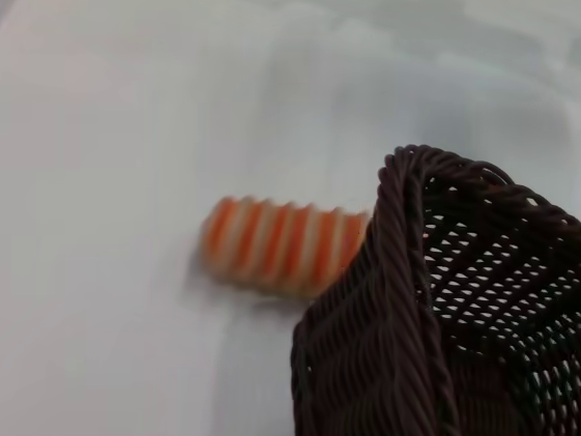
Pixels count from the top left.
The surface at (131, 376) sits 40.6cm from the camera.
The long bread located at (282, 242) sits 44.2cm from the camera.
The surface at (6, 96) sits 54.3cm from the camera.
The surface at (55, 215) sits 47.4cm from the camera.
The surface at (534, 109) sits 61.2cm from the camera.
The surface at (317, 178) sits 52.4cm from the camera.
